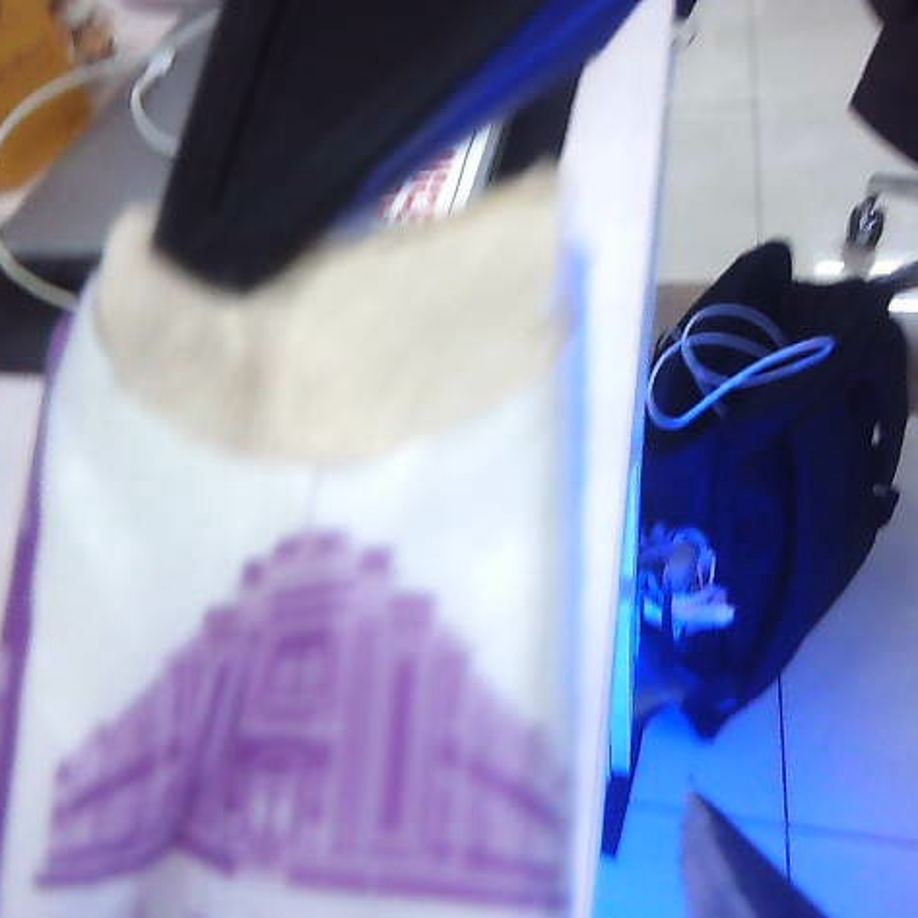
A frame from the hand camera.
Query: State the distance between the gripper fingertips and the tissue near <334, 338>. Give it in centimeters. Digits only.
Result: 5.3
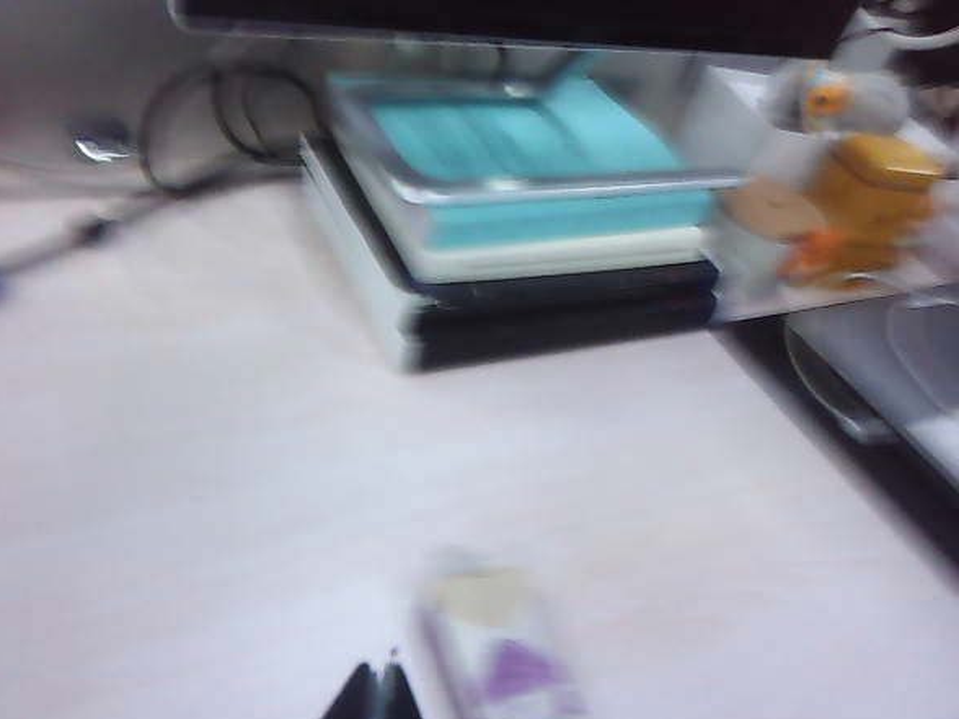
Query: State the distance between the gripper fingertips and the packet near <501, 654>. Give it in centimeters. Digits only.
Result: 26.9
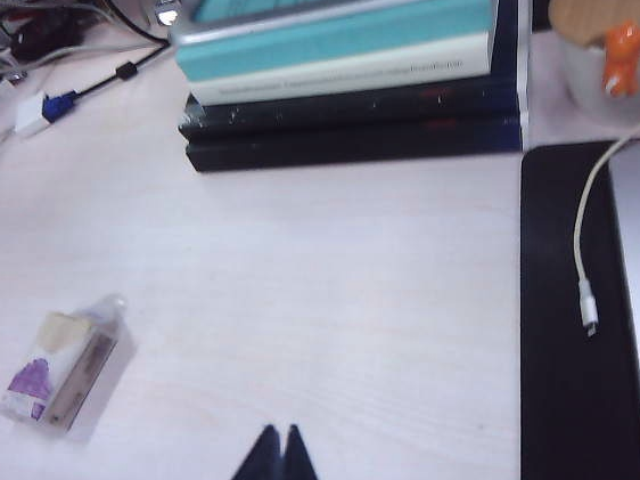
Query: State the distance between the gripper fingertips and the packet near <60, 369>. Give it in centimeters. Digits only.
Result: 34.4
